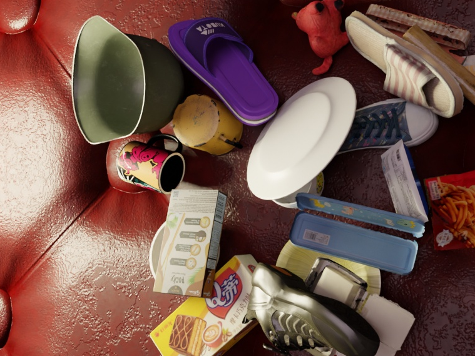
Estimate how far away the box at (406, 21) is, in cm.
94.7
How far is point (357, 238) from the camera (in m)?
0.873
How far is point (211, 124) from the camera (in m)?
1.001
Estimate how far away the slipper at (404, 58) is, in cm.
91.2
